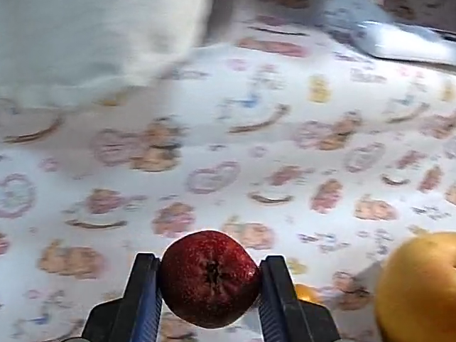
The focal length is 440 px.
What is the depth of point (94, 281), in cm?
28.4
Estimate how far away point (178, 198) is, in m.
0.294
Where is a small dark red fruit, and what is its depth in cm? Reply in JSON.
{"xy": [211, 279], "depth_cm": 11.2}
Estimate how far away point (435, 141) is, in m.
0.361
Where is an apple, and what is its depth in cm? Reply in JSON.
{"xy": [445, 296], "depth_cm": 19.8}
